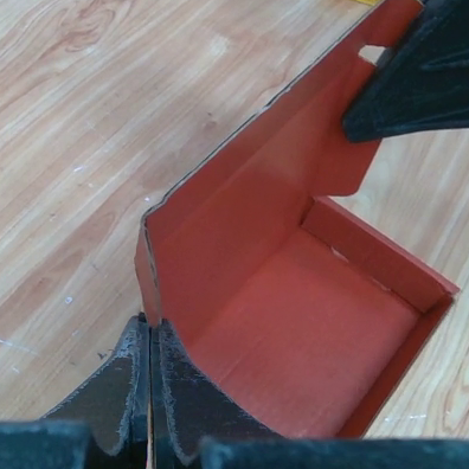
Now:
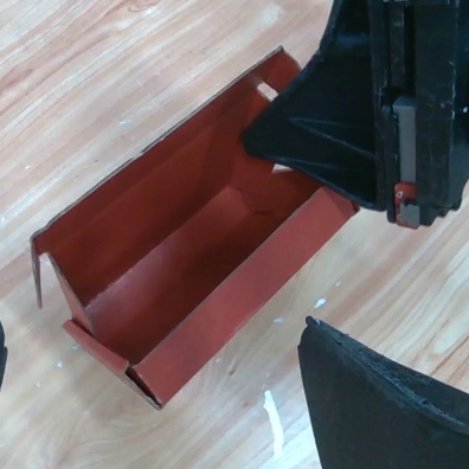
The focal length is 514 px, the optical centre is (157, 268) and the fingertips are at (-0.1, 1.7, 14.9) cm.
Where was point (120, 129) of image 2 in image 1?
[75, 177]
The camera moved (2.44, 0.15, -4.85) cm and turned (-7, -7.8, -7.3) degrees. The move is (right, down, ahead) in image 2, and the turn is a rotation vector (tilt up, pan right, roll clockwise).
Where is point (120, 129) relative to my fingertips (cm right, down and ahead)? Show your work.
Match in image 1: (75, 177)
Lens distortion: small
Without the rotation = (75, 177) rotated by (7, 7.8, 7.3) degrees = (161, 106)
Shift in x = 161 − 120 = 41 px
Pixels from centre = 161 − 157 = 4 px
Depth = (focal length × move right − pixels from centre × move ahead) / shift = (514 × 2.44 − 4 × (-4.85)) / 41 = (1254.16 − (-19.4)) / 41 = 1273.56 / 41 = 31.1 cm
Right of the camera = (x − centre x) × depth / focal length = (120 − 157) × 31.1 / 514 = -2.2 cm
Down from the camera = (y − centre y) × depth / focal length = (129 − 268) × 31.1 / 514 = -8.4 cm
From the fingertips = (right, down, depth) − fingertips = (-2.2, -8.4, 31.1) − (-0.1, 1.7, 14.9) = (-2.1, -10.1, 16.2) cm
Between the fingers? no
